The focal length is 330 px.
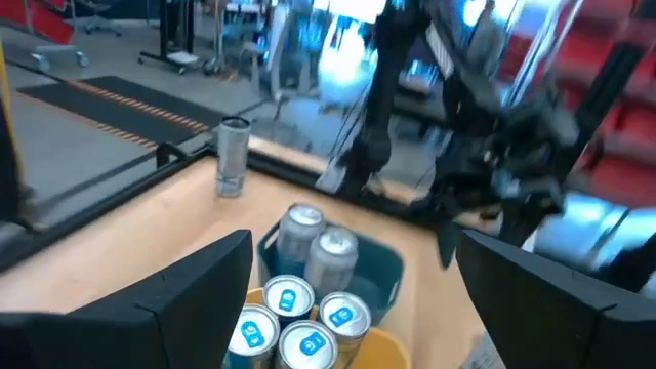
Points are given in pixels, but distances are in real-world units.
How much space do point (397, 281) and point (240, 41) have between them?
428.0 cm

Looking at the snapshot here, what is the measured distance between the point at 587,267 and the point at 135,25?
6047 mm

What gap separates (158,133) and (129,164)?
44.4 centimetres

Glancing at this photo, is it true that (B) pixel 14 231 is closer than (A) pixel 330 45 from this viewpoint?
Yes

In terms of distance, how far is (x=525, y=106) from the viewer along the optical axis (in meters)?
0.413

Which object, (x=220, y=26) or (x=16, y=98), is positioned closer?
(x=16, y=98)

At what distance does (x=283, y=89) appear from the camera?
377.2 centimetres

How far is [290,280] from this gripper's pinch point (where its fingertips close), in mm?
255

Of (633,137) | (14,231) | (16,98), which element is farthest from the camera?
(16,98)

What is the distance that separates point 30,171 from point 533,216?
2.424 m

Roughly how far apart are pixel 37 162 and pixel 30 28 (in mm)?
2440

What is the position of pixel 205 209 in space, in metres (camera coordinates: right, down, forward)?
(-0.239, 0.042, 0.633)

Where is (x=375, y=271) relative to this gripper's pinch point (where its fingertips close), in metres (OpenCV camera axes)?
(0.064, 0.118, 0.435)

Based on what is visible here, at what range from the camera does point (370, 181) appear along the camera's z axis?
2.589 feet

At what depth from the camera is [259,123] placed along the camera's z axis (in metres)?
2.987

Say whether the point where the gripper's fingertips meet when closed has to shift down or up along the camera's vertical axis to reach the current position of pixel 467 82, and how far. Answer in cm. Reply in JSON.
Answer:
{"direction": "up", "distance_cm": 16.9}

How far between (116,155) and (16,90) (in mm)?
1218

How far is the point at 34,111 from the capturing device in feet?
7.956

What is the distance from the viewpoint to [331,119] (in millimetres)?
3527

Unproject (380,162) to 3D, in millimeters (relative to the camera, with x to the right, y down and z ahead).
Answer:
(108, -54, 715)

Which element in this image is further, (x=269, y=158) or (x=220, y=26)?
(x=220, y=26)

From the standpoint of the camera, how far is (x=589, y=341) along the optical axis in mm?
63

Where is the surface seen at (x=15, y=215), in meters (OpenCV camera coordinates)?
(-1.200, 0.108, 1.252)

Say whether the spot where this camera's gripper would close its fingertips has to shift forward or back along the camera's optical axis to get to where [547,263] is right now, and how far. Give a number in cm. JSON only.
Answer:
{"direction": "back", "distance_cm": 3.3}

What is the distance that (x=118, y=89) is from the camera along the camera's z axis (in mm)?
2970

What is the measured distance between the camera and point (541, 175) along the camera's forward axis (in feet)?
1.211

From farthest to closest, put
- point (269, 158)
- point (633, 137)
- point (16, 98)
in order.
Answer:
1. point (16, 98)
2. point (633, 137)
3. point (269, 158)
